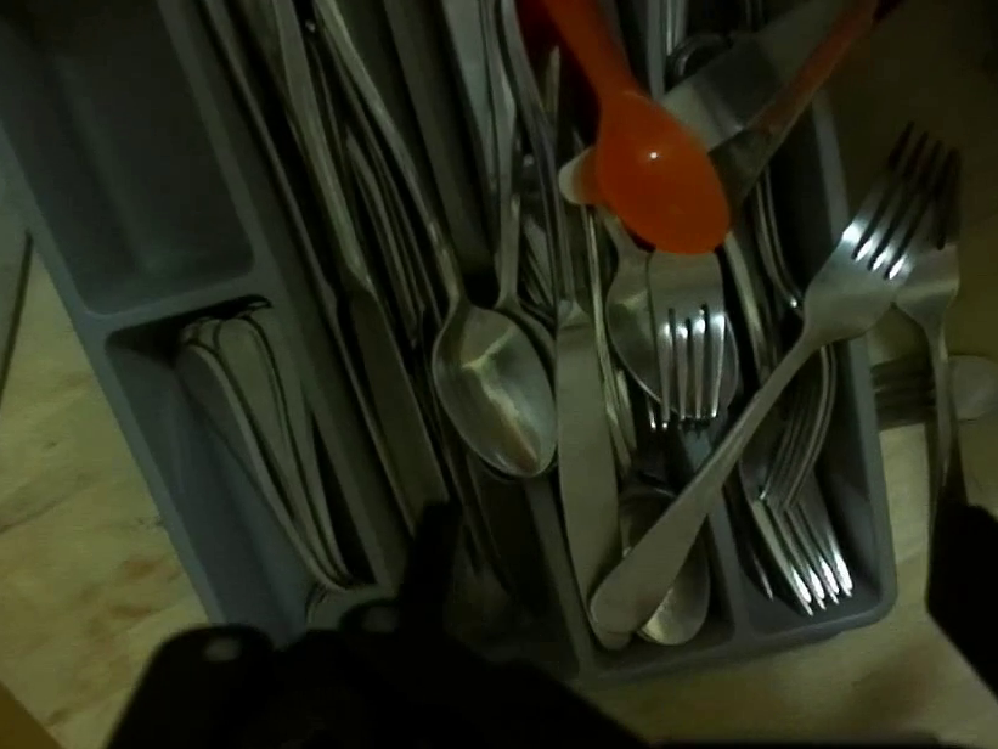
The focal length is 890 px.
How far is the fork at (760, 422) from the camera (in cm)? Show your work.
True span ≈ 20.9 cm
Endpoints: (620, 632), (944, 148)
Span in pixels = √((944 − 620)² + (632 − 148)²) = 582 px
Distance from the camera = focal length × true span ÷ span in pixels = 890 × 20.9 ÷ 582 = 32.0 cm
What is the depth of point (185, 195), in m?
0.326
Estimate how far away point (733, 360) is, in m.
0.323
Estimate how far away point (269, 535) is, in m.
0.363
